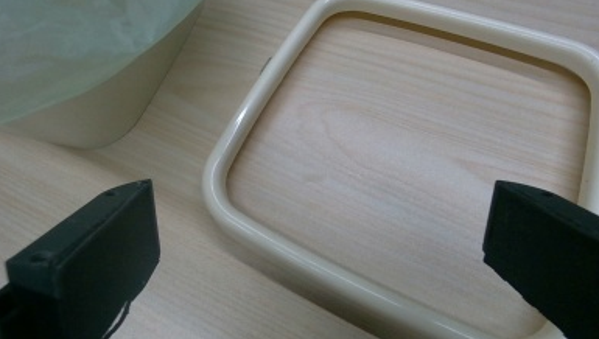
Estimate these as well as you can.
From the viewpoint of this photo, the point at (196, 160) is 17.3 cm away.
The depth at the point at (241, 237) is 14.0 cm.
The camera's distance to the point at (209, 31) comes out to 21.4 cm.
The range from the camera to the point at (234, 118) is 16.6 cm.
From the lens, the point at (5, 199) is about 16.9 cm away.
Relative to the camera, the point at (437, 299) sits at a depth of 13.8 cm.
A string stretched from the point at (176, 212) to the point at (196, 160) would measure 2.8 cm.
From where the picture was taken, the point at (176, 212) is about 16.1 cm away.
